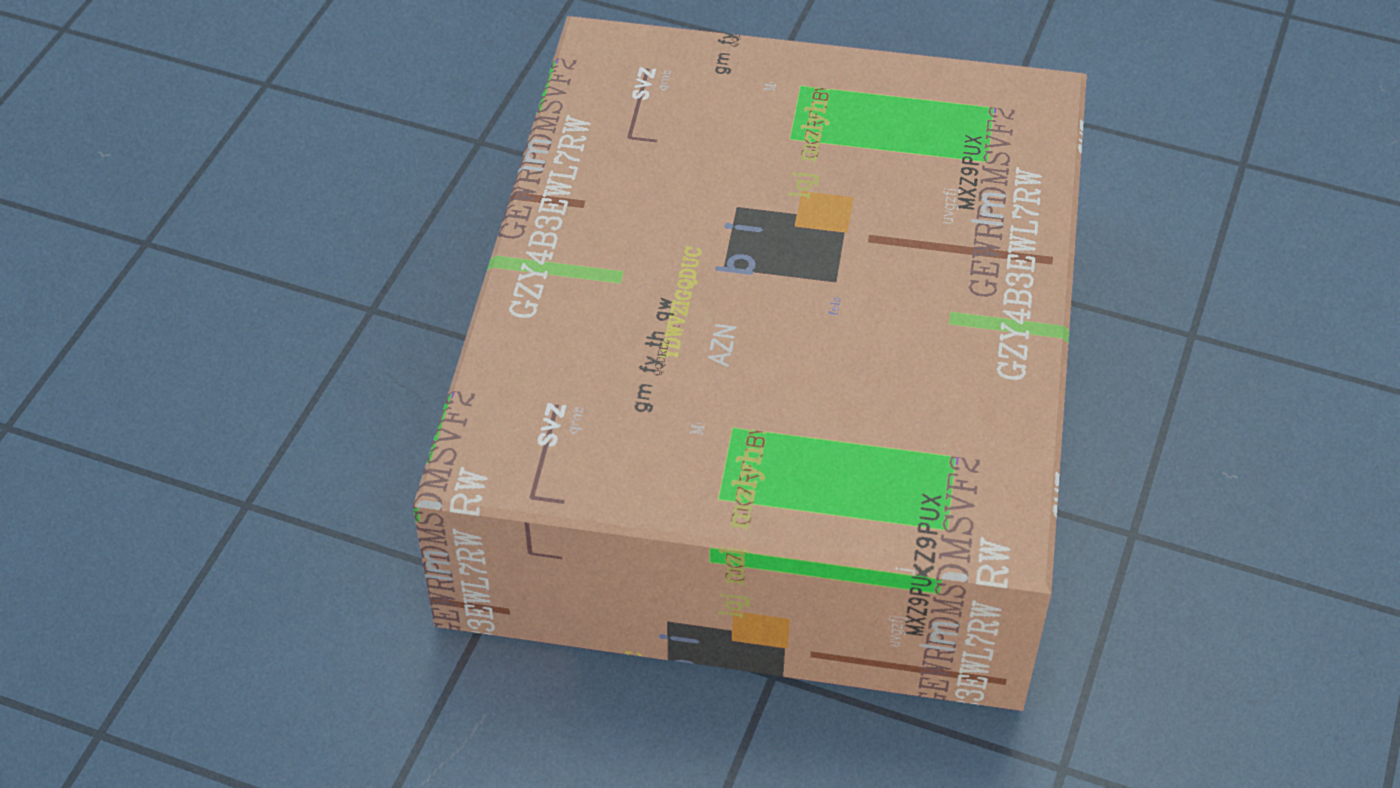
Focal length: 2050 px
(1) For this image, determine the depth of the spot at pixel (x=1084, y=169). A rough figure will do.
Solution: 12 inches
(2) Find the distance between the spot at pixel (x=1339, y=364) and the box near (x=769, y=365). A rough figure will do.
Solution: 3 inches
(3) Estimate how far from the lens the box near (x=769, y=365) is. A rough figure will do.
Solution: 10 inches
(4) How far from the spot at pixel (x=1027, y=714) is the spot at pixel (x=1084, y=169)? A rough figure will do.
Solution: 4 inches
(5) Tell me the distance from the camera to the spot at pixel (x=458, y=750). A rough figure will do.
Solution: 10 inches
(6) Could you estimate how far the spot at pixel (x=1027, y=714) is from the camera? A rough figure will do.
Solution: 10 inches
